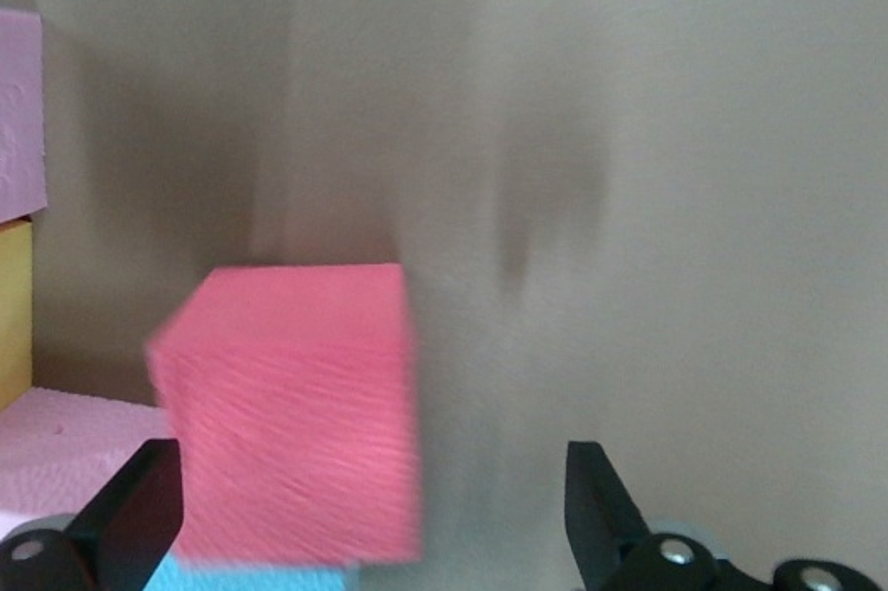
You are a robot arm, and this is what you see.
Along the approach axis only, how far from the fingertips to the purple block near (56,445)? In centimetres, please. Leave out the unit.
2.8
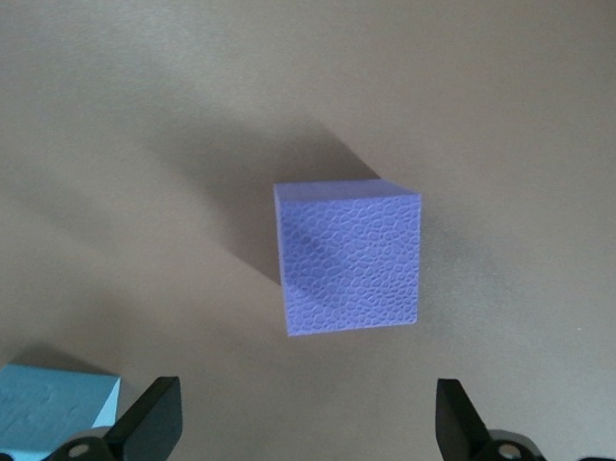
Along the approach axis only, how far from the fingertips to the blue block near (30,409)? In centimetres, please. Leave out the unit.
4.0
